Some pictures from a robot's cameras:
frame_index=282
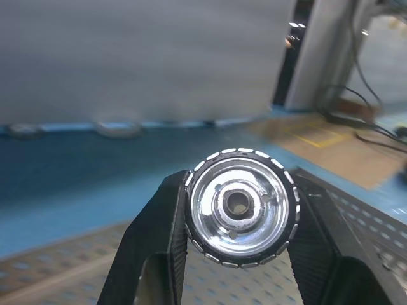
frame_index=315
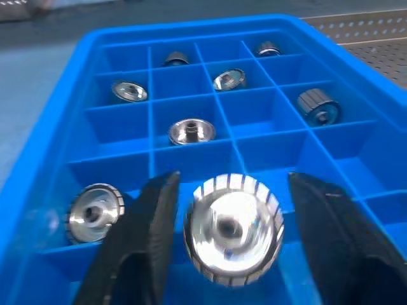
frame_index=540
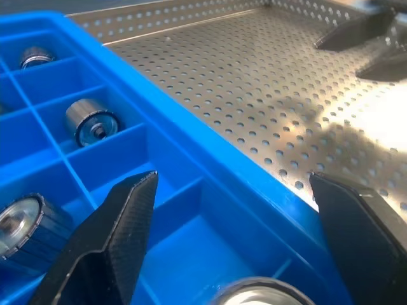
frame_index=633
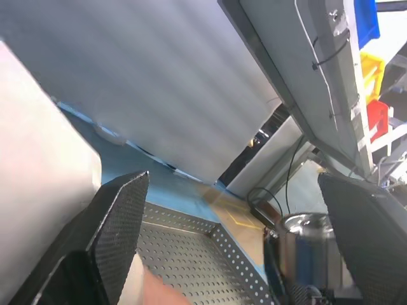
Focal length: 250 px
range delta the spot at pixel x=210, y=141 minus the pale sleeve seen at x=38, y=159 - 30.2 inches.
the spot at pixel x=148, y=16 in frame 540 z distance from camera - 13.5 inches.
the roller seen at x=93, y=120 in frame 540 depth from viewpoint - 6.5 inches.
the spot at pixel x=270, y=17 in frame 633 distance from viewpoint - 18.1 inches.
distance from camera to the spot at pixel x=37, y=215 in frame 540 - 4.5 inches.
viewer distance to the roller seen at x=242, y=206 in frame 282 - 3.4 inches.
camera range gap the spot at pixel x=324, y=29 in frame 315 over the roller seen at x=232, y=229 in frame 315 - 10.2 inches.
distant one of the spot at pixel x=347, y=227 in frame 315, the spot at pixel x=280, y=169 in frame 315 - The spot at pixel x=280, y=169 in frame 315.
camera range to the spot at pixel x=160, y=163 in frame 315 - 6.3 inches.
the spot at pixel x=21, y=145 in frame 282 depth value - 16.1 inches.
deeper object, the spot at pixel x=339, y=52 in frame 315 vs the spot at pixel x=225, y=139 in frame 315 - The spot at pixel x=339, y=52 in frame 315.
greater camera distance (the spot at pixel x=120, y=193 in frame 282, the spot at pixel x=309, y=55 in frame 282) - The spot at pixel x=309, y=55 in frame 282.
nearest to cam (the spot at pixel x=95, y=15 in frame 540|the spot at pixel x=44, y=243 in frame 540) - The spot at pixel x=44, y=243 in frame 540.
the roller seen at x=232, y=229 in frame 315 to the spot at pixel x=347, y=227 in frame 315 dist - 1.6 inches.
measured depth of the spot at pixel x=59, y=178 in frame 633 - 2.8 inches.
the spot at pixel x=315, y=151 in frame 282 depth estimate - 23.3 inches.
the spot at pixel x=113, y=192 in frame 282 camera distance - 13.0 inches.
